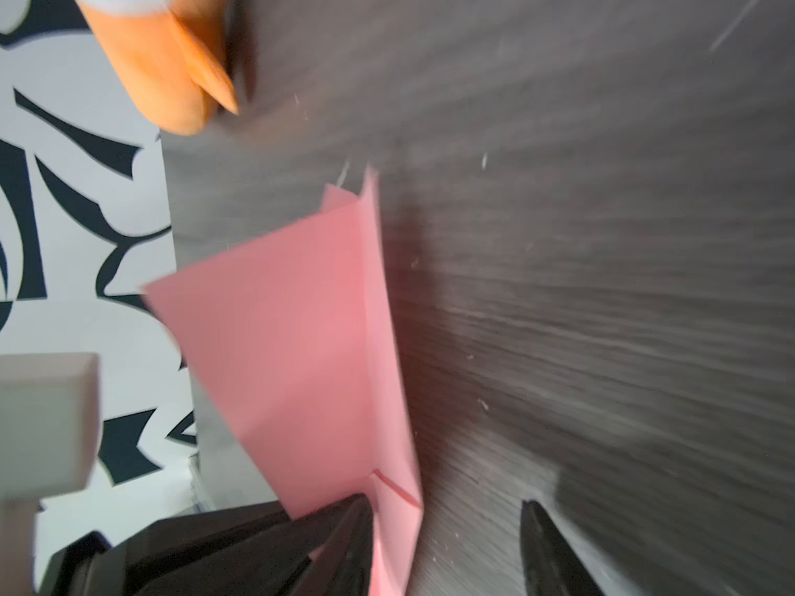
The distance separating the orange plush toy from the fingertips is 10 inches.
